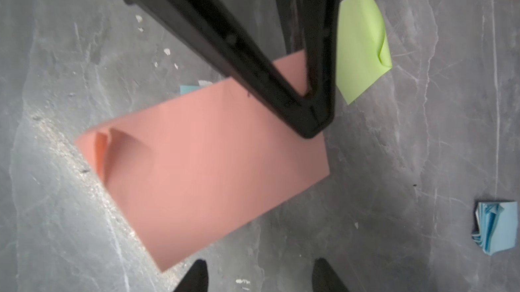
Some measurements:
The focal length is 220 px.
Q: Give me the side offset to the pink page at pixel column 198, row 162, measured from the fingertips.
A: Around 1.9 cm left.
